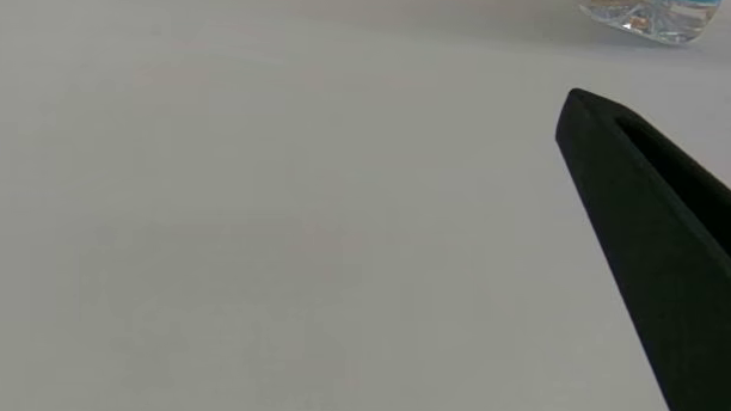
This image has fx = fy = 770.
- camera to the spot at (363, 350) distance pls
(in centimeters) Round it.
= 22
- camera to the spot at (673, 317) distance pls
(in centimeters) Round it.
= 10
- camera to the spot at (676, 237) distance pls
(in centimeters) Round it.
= 10
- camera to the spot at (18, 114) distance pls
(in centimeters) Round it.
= 26
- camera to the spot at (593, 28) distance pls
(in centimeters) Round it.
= 38
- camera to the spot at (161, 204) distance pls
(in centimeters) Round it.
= 24
